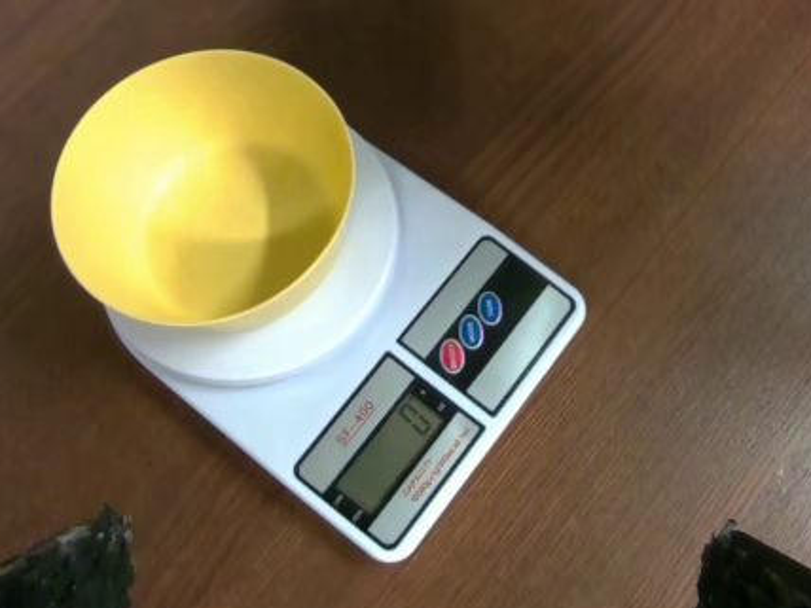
Along where the gripper points, the separation between its tips and the pale yellow bowl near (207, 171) is 22 cm.
Along where the gripper points, the separation between its tips and the white scale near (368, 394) is 17 cm.
The sideways and vertical offset from the gripper's axis to the pale yellow bowl is 10 cm to the left and 2 cm up.
Measured against the claw, the white scale lies left.
